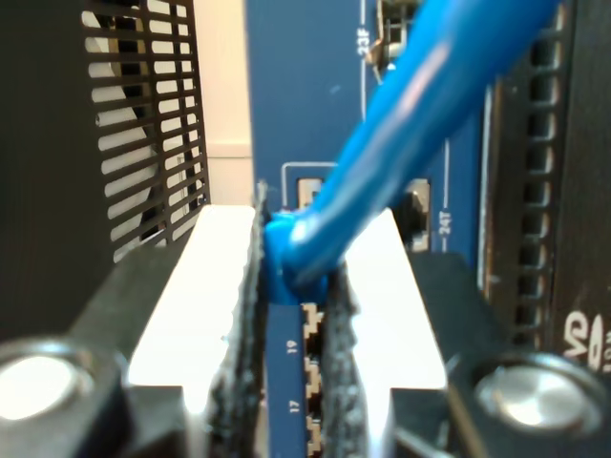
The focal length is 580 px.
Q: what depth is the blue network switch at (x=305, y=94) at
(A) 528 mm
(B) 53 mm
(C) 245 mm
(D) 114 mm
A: D
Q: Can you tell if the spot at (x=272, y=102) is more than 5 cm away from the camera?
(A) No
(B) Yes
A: B
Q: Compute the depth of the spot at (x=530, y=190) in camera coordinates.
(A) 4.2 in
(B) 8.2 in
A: A
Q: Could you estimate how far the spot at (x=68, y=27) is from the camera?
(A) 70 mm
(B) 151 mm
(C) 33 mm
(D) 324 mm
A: D
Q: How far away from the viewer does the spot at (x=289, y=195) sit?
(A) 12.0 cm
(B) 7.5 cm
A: A
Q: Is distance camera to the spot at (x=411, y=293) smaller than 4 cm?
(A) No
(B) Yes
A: A
